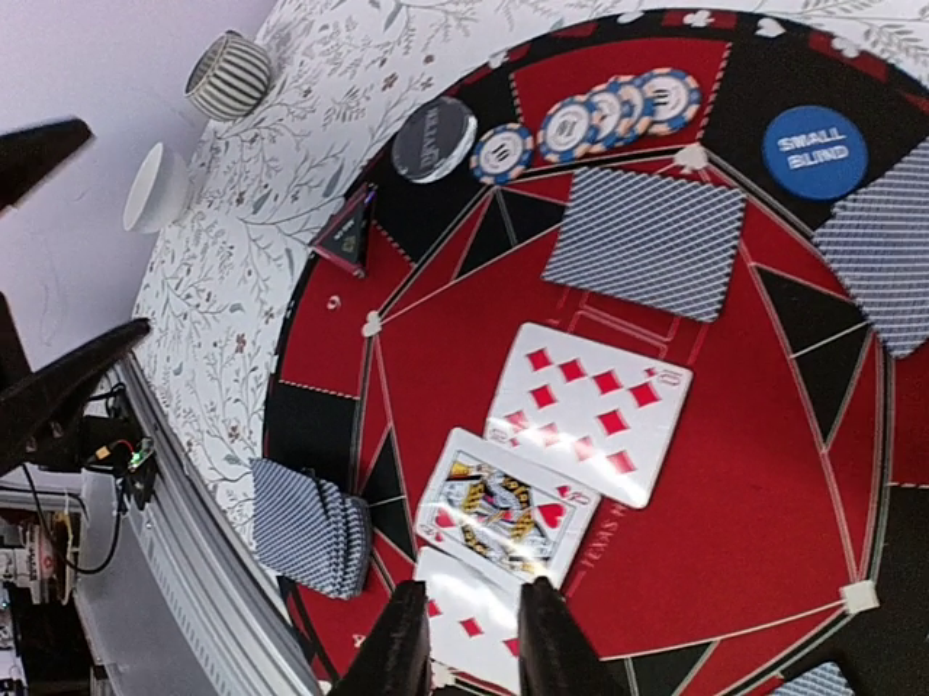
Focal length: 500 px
[request] Looking from the camera, where would a wedge on the blue disc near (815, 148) stop it from drifting sideways into the card near (582, 406), left or right?
[reply] Left.
[request] Starting at the card near (582, 406) in the picture, which direction, left or right, leads horizontally to the blue disc?
[reply] Right.
